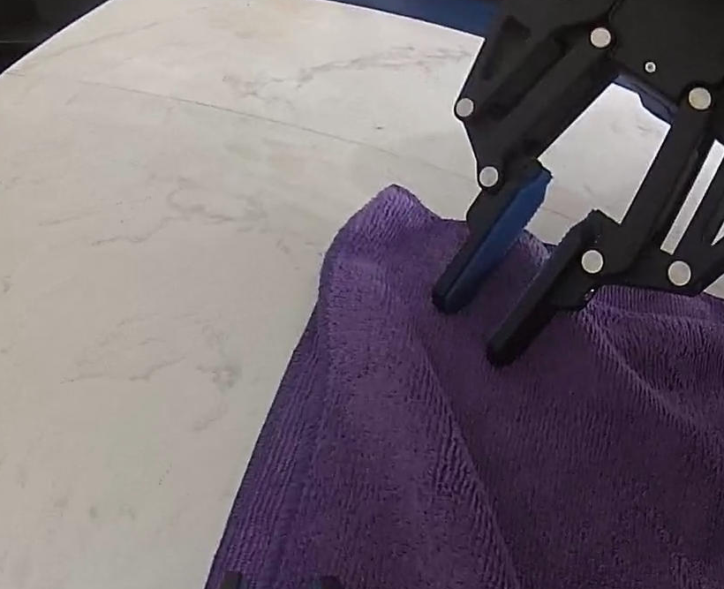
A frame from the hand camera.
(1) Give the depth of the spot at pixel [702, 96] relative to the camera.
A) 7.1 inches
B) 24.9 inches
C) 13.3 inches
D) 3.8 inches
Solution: A)
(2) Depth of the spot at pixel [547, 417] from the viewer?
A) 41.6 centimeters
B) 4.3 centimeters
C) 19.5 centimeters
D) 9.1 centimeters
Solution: C)
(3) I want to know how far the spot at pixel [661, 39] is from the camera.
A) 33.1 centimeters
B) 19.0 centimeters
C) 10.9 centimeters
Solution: B)
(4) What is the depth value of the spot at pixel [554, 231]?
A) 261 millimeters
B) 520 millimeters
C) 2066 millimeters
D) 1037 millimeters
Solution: A)
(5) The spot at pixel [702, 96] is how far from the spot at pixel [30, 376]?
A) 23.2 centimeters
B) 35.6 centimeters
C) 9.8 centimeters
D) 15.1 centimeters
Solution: A)
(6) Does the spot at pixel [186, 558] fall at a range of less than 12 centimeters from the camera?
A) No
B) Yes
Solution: A)
